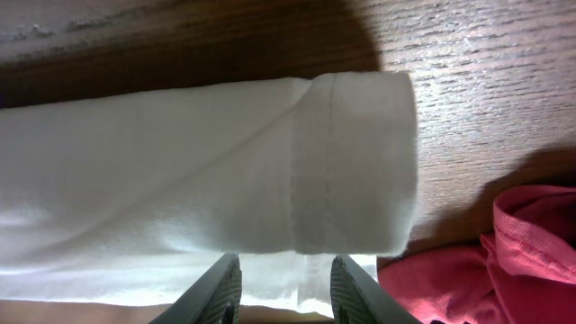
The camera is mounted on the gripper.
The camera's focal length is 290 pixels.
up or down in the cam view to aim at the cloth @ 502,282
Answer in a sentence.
To be aimed dead at the cloth @ 502,282, I should move in my camera view down.
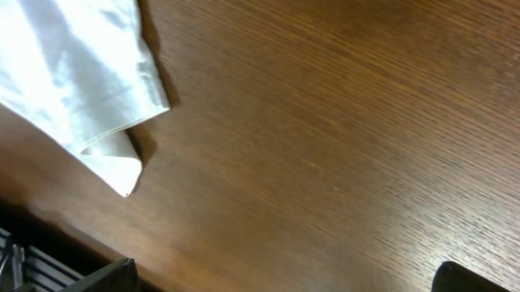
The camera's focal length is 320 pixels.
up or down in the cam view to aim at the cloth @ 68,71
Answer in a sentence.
To be aimed dead at the cloth @ 68,71, I should move in my camera view up.
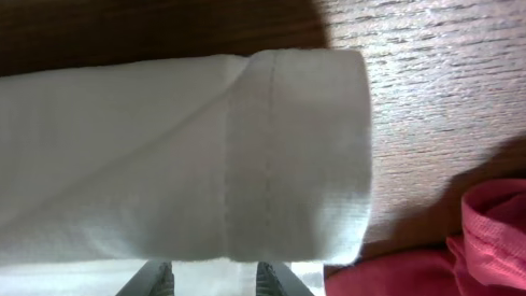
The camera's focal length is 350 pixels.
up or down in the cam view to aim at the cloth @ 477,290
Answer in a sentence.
To be aimed dead at the cloth @ 477,290, I should move in my camera view down.
